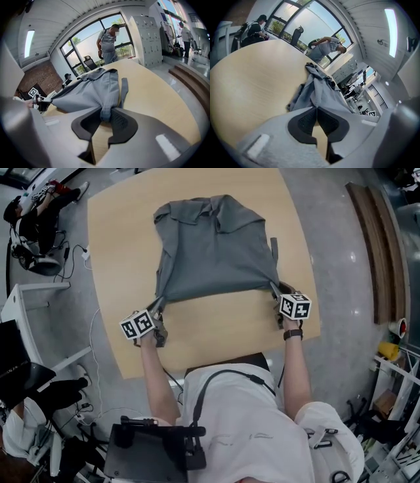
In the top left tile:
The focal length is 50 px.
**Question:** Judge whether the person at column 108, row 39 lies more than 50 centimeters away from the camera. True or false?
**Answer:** True

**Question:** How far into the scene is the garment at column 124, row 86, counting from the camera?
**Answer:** Roughly 18.7 centimeters

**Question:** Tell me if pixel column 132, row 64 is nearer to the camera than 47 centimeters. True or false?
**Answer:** True

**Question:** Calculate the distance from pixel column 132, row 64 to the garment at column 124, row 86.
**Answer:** Roughly 27.6 centimeters

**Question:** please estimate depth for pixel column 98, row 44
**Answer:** Roughly 111.6 centimeters

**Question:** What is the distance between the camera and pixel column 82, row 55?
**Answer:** Roughly 214.6 centimeters

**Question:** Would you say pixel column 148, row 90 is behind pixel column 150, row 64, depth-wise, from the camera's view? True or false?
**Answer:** False

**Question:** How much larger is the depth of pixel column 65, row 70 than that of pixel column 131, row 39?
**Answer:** Roughly 86.7 centimeters

